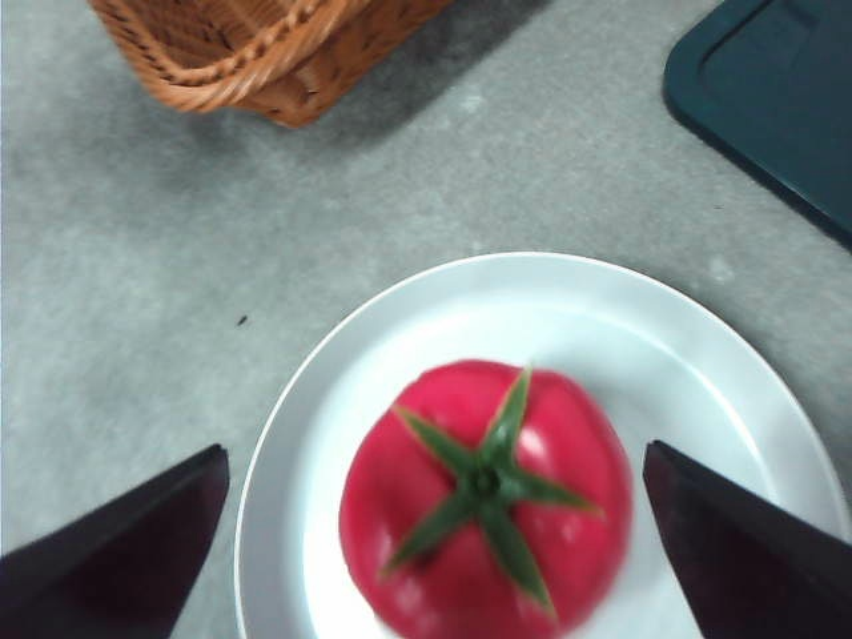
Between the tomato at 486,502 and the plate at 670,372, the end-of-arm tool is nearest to the tomato.
